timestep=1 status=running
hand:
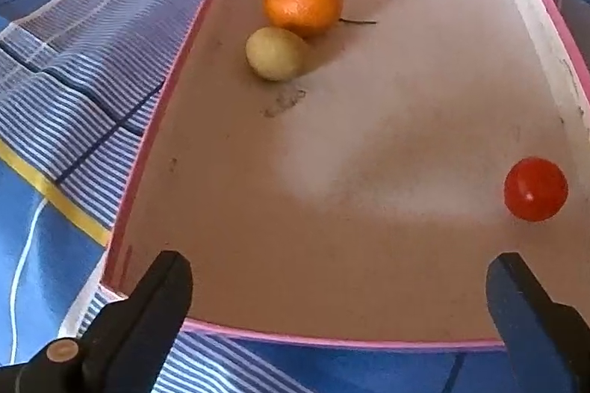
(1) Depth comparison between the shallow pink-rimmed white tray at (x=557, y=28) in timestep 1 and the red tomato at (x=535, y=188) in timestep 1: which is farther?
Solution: the shallow pink-rimmed white tray
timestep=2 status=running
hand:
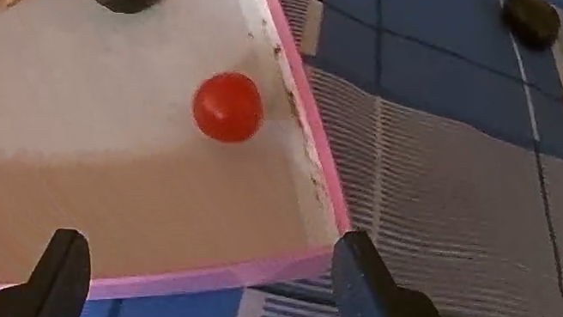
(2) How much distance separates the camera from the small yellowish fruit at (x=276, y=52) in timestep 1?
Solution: about 0.203 m
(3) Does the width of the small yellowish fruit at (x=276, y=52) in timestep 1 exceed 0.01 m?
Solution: yes
